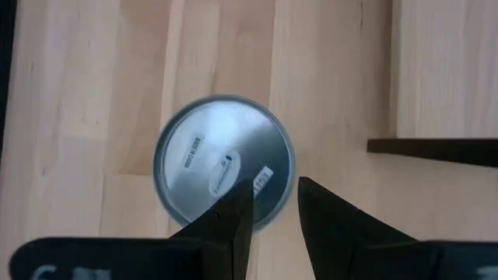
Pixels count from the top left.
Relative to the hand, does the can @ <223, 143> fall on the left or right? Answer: Left.
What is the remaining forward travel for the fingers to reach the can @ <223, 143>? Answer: 1.7 centimeters.
